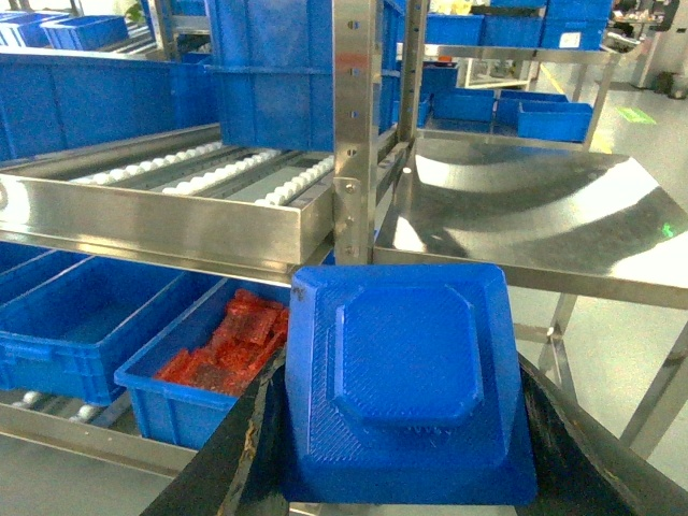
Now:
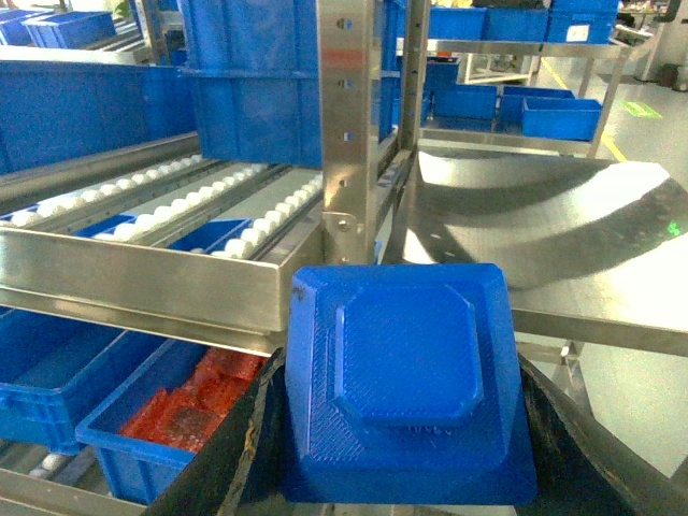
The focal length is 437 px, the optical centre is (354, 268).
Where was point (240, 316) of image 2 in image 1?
[264, 252]
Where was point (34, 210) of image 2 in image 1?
[91, 178]
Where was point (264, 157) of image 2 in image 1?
[279, 145]
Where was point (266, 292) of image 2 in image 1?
[288, 232]
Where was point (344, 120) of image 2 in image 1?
[352, 101]
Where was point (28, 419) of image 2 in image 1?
[68, 372]
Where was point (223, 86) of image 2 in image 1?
[243, 80]
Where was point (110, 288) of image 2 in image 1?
[163, 233]
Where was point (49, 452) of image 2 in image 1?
[84, 403]
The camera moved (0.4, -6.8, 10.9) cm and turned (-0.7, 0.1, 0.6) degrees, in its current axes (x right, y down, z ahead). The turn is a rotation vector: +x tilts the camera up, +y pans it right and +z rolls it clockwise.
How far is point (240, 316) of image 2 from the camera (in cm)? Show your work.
Match in image 1: (264, 252)
Lens distortion: small
Corrected for the turn = (264, 252) rotated by (0.7, -0.1, -0.6) degrees = (263, 248)
Shift in y = 248 - 316 = -68 px
Pixels from centre = 248 - 268 = -20 px
Depth = (focal length · move down - pixels from centre · move ahead) / shift = (437 · (-6.8) - (-20) · 10.9) / (-68) = (-2971.6 - (-218)) / (-68) = -2753.6 / (-68) = 40.5 cm
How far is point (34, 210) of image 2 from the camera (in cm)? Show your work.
Match in image 1: (91, 178)
Lens distortion: small
Corrected for the turn = (91, 178) rotated by (0.7, -0.1, -0.6) degrees = (88, 175)
Shift in x = 88 - 34 = 54 px
Pixels from centre = 88 - 354 = -266 px
Depth = (focal length · move right - pixels from centre · move ahead) / shift = (437 · 0.4 - (-266) · 10.9) / 54 = (174.8 - (-2899.4)) / 54 = 3074.2 / 54 = 56.9 cm
